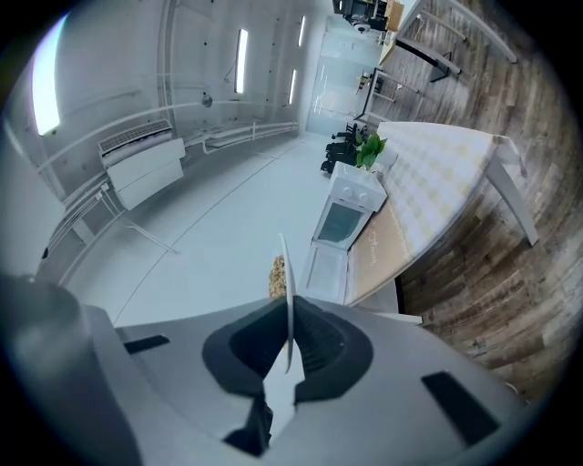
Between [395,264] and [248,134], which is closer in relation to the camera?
[395,264]

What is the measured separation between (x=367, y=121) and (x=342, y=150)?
136.4 centimetres

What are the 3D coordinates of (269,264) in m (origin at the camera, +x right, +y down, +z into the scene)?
(-0.174, 0.262, 1.070)

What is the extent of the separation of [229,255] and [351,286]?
3.016 ft

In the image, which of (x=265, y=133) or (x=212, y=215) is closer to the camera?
(x=212, y=215)

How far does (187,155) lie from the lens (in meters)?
1.525

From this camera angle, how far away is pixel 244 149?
3.004m

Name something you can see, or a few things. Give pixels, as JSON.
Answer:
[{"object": "plate", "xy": [288, 299]}]

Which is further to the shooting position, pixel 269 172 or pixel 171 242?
pixel 269 172

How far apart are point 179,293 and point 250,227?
827 mm

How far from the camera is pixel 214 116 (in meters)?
2.255

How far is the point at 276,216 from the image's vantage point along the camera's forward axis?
1.474 m

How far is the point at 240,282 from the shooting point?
92.7 centimetres

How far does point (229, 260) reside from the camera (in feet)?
3.376

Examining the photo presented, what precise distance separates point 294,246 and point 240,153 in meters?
2.724

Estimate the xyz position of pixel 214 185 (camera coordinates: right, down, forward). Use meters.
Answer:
(-1.083, -0.658, 1.749)

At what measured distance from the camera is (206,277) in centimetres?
90.1

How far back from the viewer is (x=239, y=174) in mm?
2053
